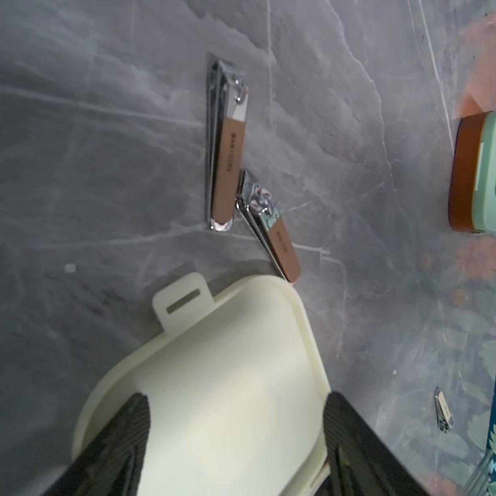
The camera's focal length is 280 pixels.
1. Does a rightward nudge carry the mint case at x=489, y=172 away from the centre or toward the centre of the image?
away from the centre
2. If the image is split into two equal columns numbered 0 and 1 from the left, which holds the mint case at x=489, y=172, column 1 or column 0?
column 1
